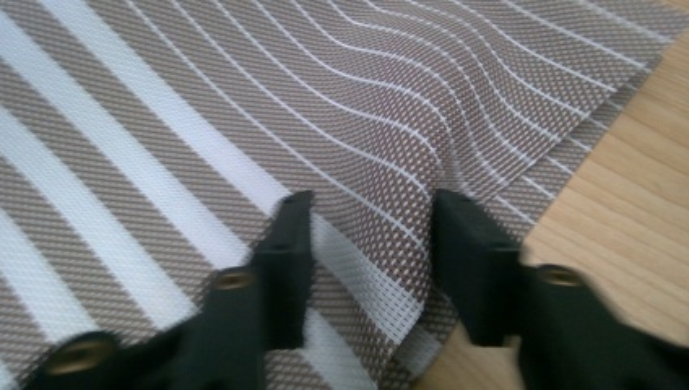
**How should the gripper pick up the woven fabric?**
Pinch a raised fold gently

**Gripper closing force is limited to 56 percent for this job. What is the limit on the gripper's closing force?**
56 percent

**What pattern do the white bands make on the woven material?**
Stripes

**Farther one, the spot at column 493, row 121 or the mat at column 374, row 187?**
The spot at column 493, row 121

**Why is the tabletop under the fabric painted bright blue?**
The tabletop isn't blue; it is a light wood color.

